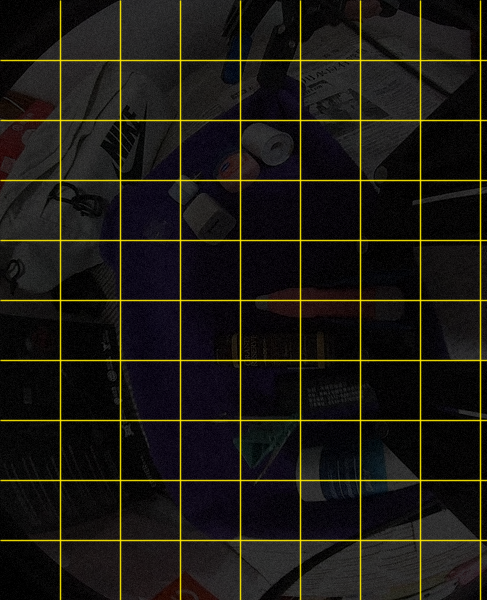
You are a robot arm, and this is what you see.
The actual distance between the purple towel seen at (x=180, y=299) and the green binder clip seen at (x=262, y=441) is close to 13.2 cm.
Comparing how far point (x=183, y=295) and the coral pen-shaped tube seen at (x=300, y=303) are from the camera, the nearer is the coral pen-shaped tube seen at (x=300, y=303).
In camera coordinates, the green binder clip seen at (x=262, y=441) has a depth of 10.1 cm.
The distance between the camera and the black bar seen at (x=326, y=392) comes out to 11.8 cm.
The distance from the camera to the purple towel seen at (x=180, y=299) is 18.6 cm.
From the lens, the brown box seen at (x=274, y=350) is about 13.5 cm away.
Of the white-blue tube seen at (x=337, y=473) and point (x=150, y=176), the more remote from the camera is point (x=150, y=176).
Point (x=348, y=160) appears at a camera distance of 10.4 cm.
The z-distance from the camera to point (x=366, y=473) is 8.2 cm.
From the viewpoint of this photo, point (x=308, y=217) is 14.6 cm away.
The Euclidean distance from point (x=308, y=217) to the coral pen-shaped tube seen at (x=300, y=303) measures 6.2 cm.
